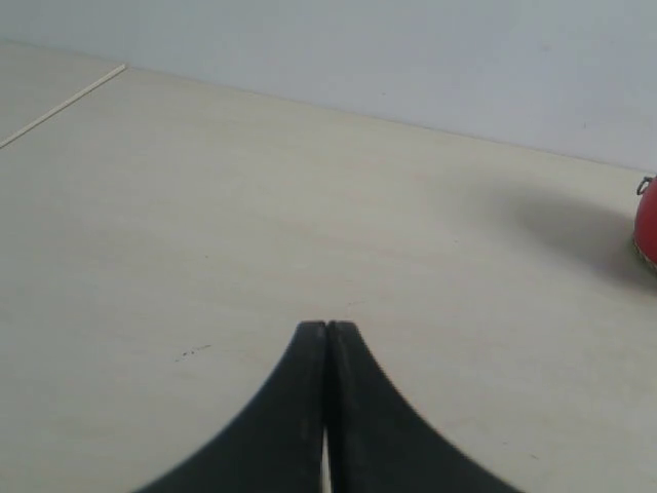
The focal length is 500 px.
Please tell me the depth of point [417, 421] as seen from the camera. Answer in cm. 7.7 cm.
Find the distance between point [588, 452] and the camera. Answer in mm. 311 mm.
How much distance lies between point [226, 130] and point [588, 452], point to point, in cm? 46.2 cm.
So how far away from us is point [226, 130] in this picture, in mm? 587 mm.
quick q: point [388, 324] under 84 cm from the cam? Yes.
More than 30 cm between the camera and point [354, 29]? Yes.
